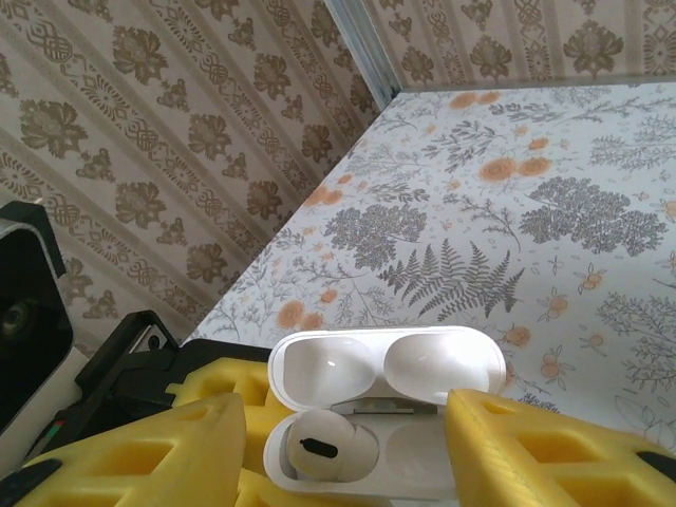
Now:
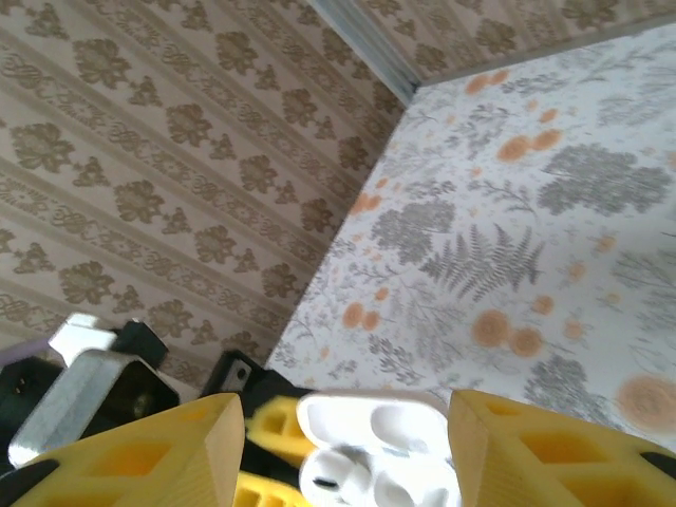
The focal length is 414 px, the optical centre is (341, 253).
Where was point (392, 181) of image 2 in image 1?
[357, 179]
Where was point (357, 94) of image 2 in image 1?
[335, 82]
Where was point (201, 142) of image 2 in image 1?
[150, 79]
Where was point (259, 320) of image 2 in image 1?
[173, 303]
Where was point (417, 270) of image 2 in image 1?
[375, 277]
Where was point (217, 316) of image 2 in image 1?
[122, 288]
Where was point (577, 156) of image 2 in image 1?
[566, 188]
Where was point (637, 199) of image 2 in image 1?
[628, 241]
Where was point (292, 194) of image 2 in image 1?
[242, 169]
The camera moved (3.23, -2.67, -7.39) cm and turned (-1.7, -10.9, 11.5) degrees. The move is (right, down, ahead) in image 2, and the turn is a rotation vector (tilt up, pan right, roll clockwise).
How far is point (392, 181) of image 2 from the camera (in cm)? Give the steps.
Same point in image 1: (357, 179)
Lens distortion: small
Corrected for the turn = (357, 179) rotated by (1.7, 10.9, -11.5) degrees = (420, 155)
Parallax in x = 420 − 392 = 28 px
Pixels from centre = 420 − 341 = 79 px
Depth = (focal length × move right − pixels from centre × move ahead) ÷ parallax = (414 × 3.23 − 79 × (-7.39)) ÷ 28 = (1337.22 − (-583.81)) ÷ 28 = 1921.03 ÷ 28 = 68.6 cm
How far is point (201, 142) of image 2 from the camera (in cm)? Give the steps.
Same point in image 1: (150, 79)
Lens distortion: small
Corrected for the turn = (150, 79) rotated by (1.7, 10.9, -11.5) degrees = (208, 109)
Parallax in y = 109 − 142 = -33 px
Pixels from centre = 109 − 253 = -144 px
Depth = (focal length × move down − pixels from centre × move ahead) ÷ parallax = (414 × (-2.67) − (-144) × (-7.39)) ÷ (-33) = (-1105.38 − 1064.16) ÷ (-33) = -2169.54 ÷ (-33) = 65.7 cm
